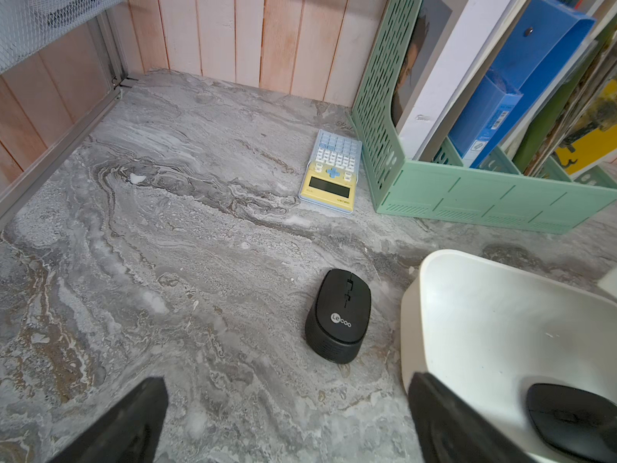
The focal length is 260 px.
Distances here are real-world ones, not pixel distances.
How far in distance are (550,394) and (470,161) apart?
0.246 m

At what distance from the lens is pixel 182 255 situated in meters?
0.283

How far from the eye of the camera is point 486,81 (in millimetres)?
312

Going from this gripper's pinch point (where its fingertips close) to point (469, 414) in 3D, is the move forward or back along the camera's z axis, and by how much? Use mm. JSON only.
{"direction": "back", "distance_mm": 22}

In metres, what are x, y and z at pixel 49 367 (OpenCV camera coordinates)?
(-0.218, 0.107, 0.198)

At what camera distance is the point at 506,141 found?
1.228 ft

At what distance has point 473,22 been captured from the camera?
26.5cm

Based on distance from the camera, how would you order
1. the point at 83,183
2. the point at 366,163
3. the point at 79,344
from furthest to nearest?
the point at 366,163 > the point at 83,183 > the point at 79,344

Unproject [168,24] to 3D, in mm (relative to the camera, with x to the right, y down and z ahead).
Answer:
(-256, -352, 459)

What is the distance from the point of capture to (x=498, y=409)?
0.852ft

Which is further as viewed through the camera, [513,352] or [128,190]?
[128,190]

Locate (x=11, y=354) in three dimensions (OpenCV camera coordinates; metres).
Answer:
(-0.252, 0.097, 0.197)

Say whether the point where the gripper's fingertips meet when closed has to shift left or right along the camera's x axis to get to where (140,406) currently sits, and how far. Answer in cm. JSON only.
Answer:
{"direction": "left", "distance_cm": 4.2}

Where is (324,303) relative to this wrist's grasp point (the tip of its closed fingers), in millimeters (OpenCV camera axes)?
(22, 14, 163)

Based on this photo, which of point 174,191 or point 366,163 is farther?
point 366,163

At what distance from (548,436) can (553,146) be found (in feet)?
1.026

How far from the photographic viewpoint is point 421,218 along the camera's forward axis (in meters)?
0.395

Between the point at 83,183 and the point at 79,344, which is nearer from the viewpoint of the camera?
the point at 79,344

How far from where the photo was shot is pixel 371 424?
23.0cm

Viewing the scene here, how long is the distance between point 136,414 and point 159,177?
1.099ft

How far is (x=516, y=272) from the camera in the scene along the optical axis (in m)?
0.288

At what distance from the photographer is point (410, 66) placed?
0.341 metres

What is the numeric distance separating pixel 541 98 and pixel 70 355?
538 mm

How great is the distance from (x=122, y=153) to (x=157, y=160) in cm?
5.0

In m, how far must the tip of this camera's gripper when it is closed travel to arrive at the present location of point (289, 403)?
0.158

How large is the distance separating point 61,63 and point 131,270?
371mm

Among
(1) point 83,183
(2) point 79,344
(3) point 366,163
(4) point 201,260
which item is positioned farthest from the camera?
(3) point 366,163
